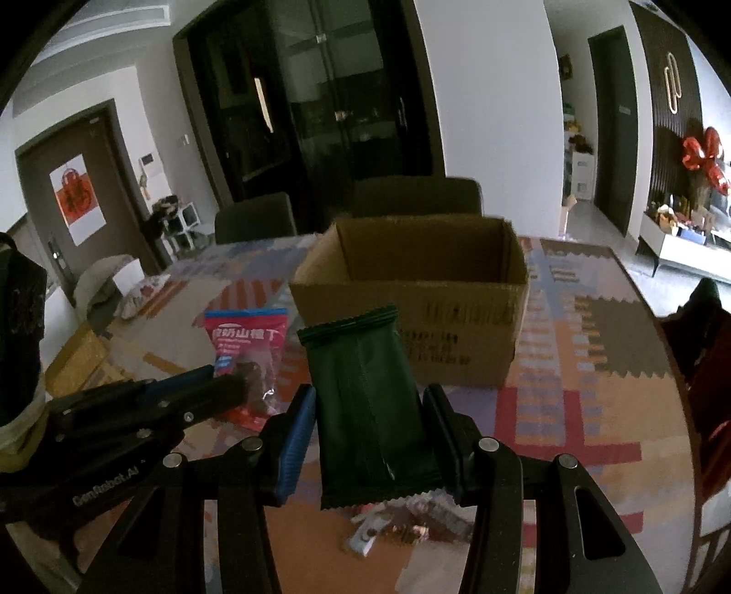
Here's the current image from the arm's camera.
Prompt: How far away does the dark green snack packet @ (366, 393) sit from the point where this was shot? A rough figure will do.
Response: 4 in

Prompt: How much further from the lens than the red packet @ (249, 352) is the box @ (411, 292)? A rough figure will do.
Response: 3 in

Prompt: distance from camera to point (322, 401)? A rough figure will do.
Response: 4 in

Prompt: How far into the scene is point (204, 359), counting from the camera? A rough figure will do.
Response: 17 in

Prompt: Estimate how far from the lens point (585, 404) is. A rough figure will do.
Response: 10 in

